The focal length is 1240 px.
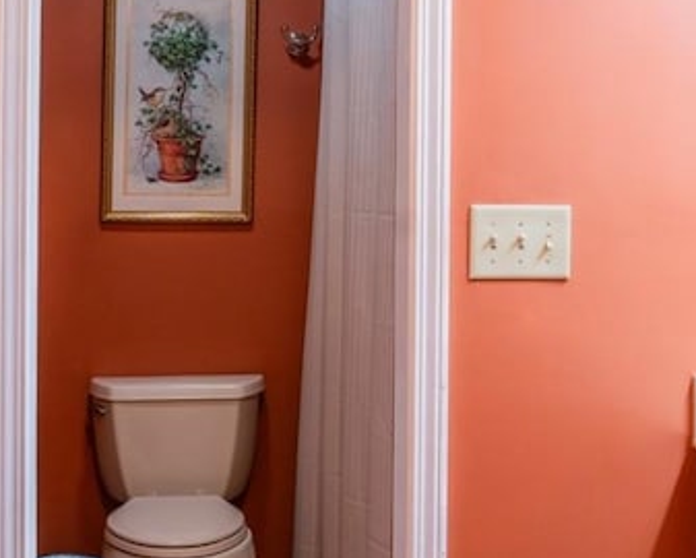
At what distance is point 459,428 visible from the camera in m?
2.02

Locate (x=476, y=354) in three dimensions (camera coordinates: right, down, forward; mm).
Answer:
(209, 123, 2020)

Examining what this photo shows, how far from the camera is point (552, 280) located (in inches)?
80.2

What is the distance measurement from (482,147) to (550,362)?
1.22ft

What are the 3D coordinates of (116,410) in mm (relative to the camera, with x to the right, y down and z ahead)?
(-620, 352, 3377)

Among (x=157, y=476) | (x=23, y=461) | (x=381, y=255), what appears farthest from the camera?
(x=157, y=476)

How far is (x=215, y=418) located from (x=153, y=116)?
86 cm

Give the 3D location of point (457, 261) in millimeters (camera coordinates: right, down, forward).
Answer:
(178, -28, 2007)

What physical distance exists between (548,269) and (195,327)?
1.72m

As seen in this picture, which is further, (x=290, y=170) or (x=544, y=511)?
(x=290, y=170)

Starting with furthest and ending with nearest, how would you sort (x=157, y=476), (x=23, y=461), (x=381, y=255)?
1. (x=157, y=476)
2. (x=381, y=255)
3. (x=23, y=461)

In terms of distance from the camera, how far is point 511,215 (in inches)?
79.4

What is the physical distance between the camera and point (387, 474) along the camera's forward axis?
98.4 inches

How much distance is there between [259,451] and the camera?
362cm

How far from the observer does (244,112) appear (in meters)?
3.55

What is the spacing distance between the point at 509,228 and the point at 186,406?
63.1 inches

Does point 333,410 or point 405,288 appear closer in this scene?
point 405,288

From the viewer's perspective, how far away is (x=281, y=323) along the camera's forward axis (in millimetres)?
3608

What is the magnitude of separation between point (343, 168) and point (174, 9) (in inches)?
29.1

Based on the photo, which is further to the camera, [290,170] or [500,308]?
[290,170]

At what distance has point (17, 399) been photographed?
1.92 metres

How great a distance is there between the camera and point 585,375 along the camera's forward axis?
205cm

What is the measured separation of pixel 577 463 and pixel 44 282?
1905 millimetres
